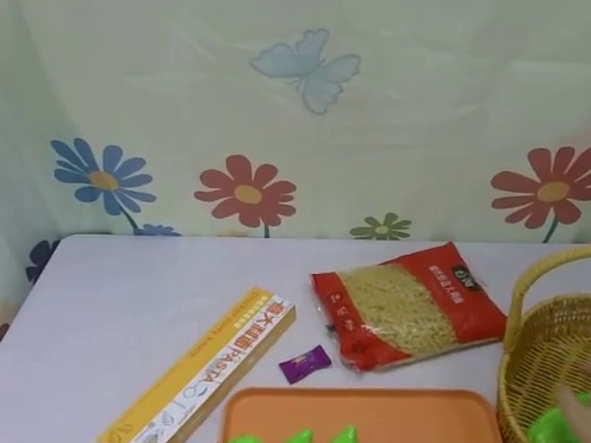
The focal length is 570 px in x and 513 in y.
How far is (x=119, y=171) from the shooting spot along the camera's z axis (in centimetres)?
80.2

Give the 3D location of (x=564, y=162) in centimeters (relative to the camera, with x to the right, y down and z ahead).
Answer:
(34.8, -8.5, 72.9)

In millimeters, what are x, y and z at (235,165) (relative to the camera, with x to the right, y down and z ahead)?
(-85, -87, 790)

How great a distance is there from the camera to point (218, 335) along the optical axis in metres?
0.720

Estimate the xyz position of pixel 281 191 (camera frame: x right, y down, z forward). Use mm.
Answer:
(-21, -48, 816)

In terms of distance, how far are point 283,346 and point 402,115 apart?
358 mm

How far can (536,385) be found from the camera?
665mm

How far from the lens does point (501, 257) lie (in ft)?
2.908

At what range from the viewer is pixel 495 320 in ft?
2.343

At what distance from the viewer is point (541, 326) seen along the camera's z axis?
0.688m

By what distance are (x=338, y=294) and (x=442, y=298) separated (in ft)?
0.439

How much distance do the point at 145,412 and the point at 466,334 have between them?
1.300 ft

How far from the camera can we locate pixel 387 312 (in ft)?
2.380

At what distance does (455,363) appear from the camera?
0.706 meters

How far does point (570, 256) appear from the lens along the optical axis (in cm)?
51.3
